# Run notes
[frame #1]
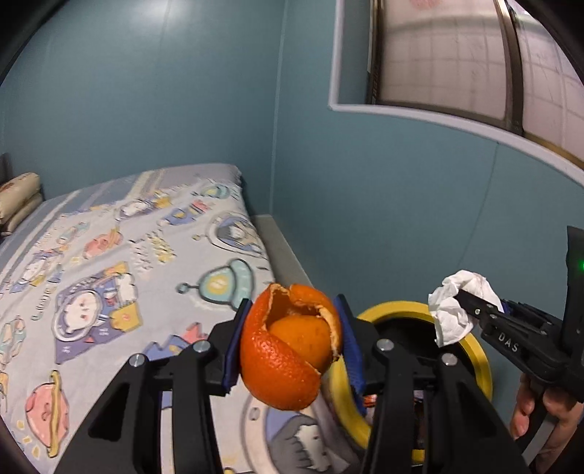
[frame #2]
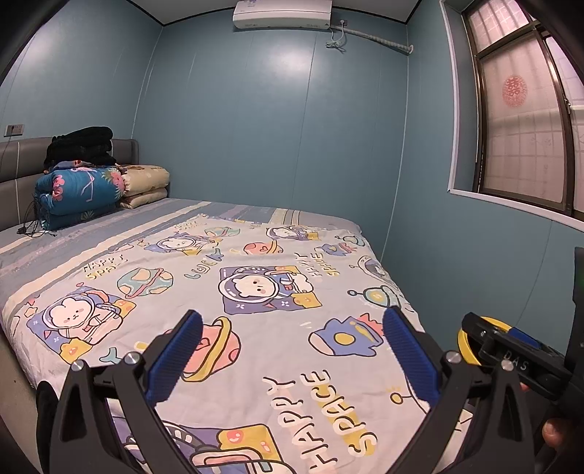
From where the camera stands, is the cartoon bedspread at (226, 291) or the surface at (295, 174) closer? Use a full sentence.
Between the cartoon bedspread at (226, 291) and the surface at (295, 174), the one that comes first in depth is the cartoon bedspread at (226, 291).

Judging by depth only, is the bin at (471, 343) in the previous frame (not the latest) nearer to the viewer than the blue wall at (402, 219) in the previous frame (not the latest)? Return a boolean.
true

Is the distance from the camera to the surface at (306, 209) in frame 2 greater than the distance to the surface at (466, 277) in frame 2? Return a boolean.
true

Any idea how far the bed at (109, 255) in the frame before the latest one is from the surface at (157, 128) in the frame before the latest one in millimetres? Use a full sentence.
Measured point to point, the bed at (109, 255) in the frame before the latest one and the surface at (157, 128) in the frame before the latest one are 1147 millimetres apart.

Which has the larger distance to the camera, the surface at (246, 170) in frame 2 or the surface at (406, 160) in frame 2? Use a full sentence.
Between the surface at (406, 160) in frame 2 and the surface at (246, 170) in frame 2, the one that lies farther from the camera is the surface at (246, 170) in frame 2.

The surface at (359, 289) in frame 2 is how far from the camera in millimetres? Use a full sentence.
The camera sees the surface at (359, 289) in frame 2 at a depth of 649 millimetres.

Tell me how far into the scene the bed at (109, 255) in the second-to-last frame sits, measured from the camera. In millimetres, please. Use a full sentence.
The camera's distance to the bed at (109, 255) in the second-to-last frame comes out to 490 millimetres.

